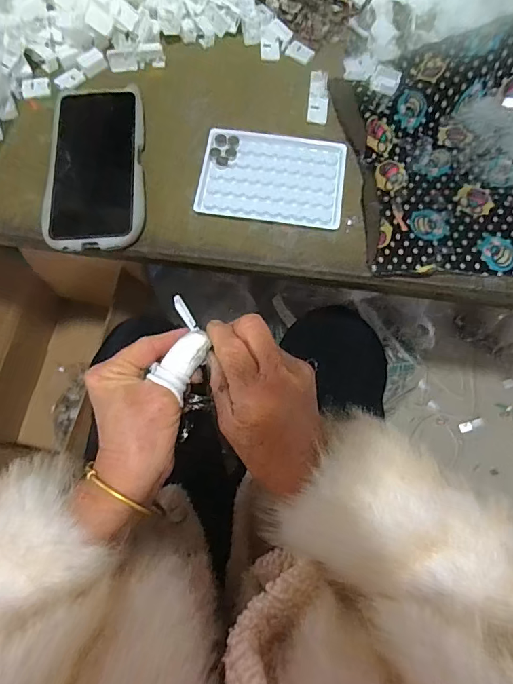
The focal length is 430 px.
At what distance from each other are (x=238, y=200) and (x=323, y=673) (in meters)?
0.345

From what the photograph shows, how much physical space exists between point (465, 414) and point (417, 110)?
82.6cm

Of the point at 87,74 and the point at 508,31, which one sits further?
the point at 87,74

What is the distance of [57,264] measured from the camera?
934 millimetres

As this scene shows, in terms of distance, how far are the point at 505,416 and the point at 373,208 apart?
0.870 metres

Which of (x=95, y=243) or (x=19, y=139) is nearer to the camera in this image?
(x=95, y=243)

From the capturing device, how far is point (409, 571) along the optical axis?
0.840 ft

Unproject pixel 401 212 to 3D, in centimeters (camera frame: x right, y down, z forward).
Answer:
(13.0, -11.7, 38.2)

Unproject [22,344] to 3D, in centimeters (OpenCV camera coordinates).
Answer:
(-51.1, 0.5, 93.1)

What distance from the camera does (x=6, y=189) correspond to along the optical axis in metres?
0.392

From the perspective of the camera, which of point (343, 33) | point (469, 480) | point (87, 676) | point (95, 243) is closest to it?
point (87, 676)

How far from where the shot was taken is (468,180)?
39.4cm

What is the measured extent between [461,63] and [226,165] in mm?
239

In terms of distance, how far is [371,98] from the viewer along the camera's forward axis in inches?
16.22

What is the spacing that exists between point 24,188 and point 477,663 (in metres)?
0.468

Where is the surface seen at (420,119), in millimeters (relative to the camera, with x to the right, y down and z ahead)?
(159, -215, 413)

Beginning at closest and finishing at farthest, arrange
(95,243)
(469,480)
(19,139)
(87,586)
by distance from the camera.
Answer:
(87,586), (95,243), (19,139), (469,480)

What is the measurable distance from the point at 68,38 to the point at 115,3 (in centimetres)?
5.8

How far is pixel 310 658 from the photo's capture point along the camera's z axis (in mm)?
211

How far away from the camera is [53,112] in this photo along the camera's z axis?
40.8 cm

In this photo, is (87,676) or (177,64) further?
(177,64)

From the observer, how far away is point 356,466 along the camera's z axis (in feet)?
0.915

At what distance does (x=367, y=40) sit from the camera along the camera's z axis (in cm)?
44.6
